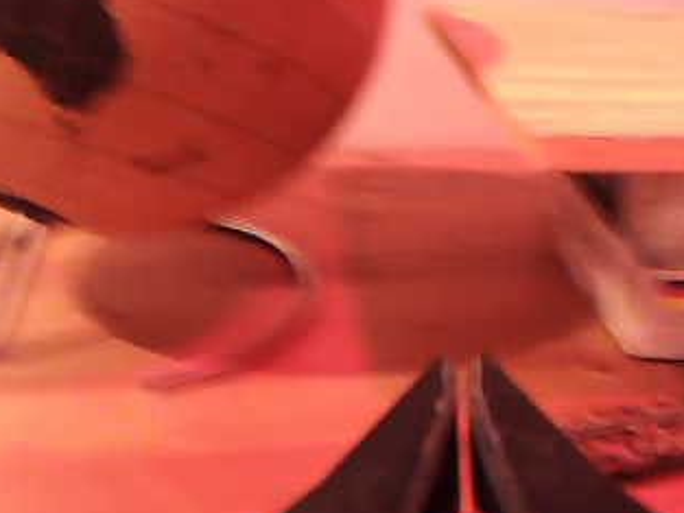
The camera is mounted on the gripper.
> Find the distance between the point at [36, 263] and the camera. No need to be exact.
60 centimetres
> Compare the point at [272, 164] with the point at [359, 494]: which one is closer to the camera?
the point at [359, 494]
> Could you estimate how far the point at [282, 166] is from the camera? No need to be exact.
46 centimetres
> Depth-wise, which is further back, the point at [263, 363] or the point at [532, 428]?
the point at [263, 363]
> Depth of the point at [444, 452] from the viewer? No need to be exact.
11 centimetres
